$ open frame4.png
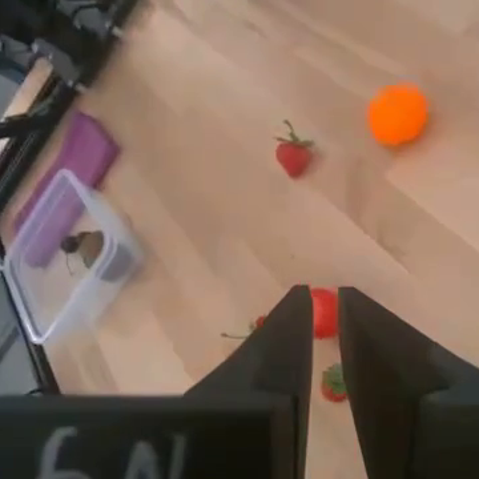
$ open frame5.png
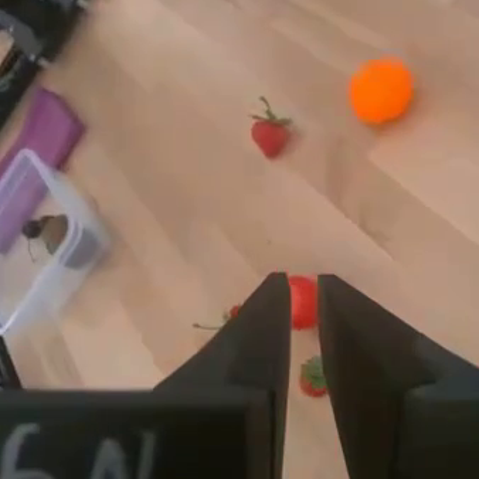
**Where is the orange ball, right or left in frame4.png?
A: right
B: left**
A

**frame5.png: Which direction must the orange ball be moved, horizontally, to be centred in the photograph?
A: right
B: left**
B

